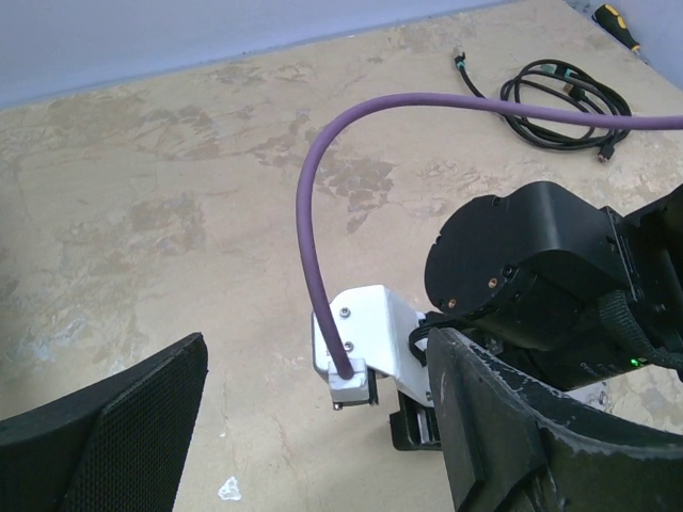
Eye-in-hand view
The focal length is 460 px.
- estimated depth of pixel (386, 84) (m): 0.636
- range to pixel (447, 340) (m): 0.138
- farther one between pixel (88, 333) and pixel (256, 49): pixel (256, 49)
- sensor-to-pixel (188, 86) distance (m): 0.613
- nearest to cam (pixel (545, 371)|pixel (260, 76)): pixel (545, 371)
